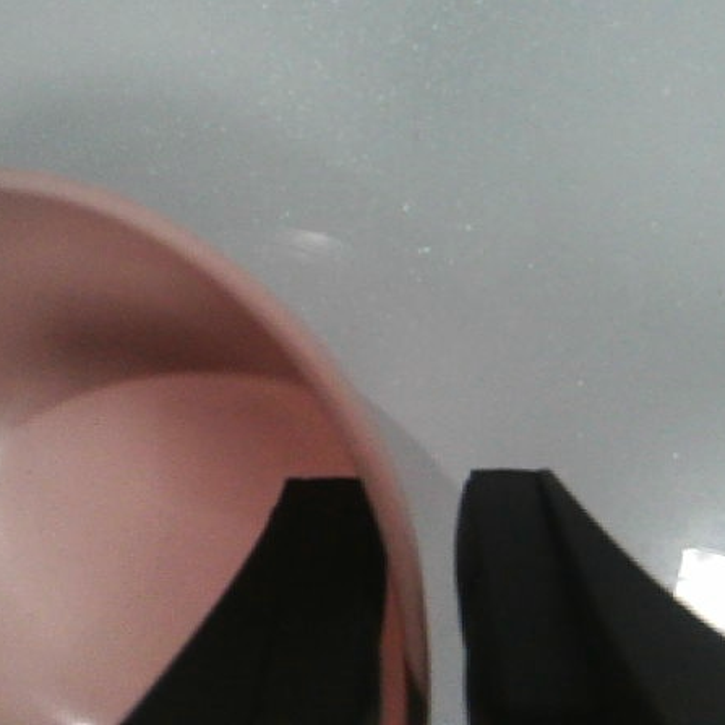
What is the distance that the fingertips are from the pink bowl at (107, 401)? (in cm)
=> About 8.0 cm.
